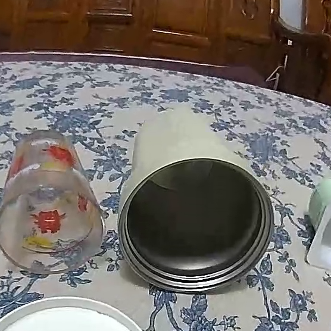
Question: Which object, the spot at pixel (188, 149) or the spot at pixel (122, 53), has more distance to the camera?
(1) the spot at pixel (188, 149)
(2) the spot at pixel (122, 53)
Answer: 2

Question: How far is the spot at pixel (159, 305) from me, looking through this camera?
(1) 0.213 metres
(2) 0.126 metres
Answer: 1

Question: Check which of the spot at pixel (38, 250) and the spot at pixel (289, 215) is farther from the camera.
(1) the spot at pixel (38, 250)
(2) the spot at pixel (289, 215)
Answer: 2

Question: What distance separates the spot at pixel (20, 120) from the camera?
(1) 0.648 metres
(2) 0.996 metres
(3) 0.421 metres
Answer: 3

